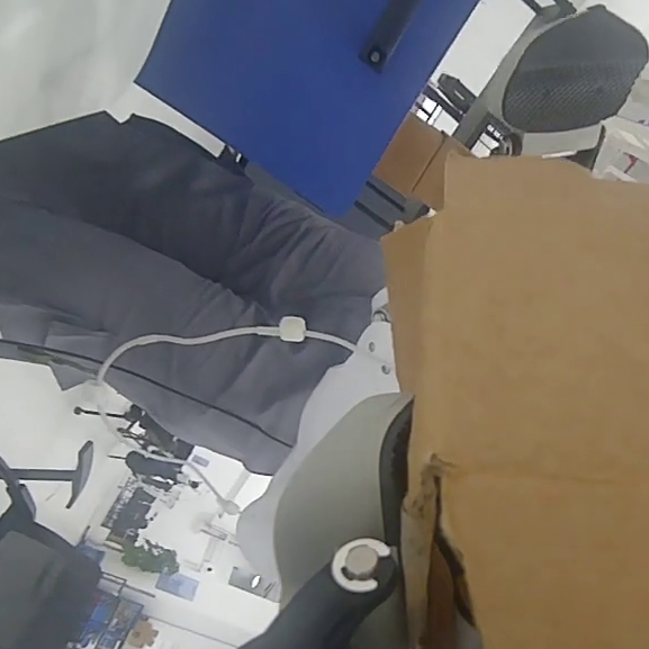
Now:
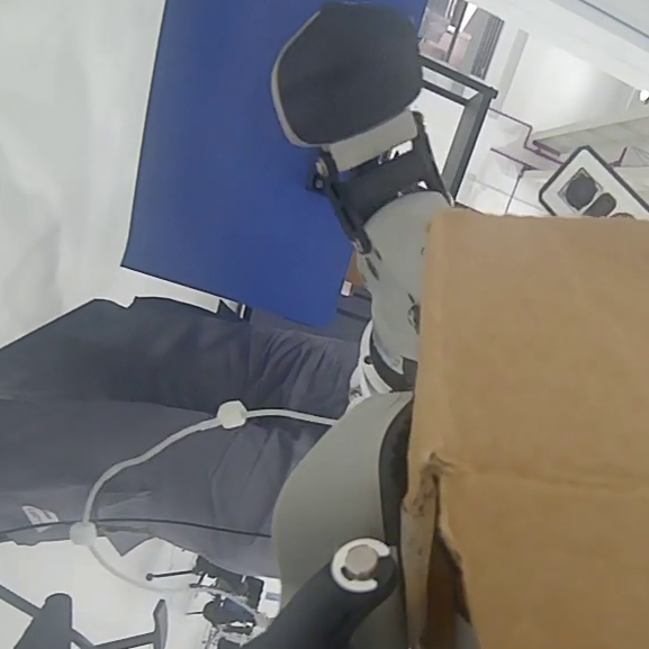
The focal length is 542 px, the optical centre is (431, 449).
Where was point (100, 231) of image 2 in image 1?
[132, 38]
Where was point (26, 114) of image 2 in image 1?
out of view
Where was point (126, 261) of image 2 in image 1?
[140, 79]
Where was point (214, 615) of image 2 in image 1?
[136, 465]
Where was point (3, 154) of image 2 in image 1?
out of view
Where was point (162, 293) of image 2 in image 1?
[163, 118]
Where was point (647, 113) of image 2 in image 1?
out of view
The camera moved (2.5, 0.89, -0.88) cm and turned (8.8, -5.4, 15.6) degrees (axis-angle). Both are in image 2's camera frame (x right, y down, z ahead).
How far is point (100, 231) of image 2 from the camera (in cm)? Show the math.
Match in image 1: (132, 38)
Lens distortion: too large to triangulate
Depth by eye ~ 40.9 cm
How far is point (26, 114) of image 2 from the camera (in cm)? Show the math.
Match in image 1: out of view, so can't triangulate
Depth by eye ~ 27.3 cm
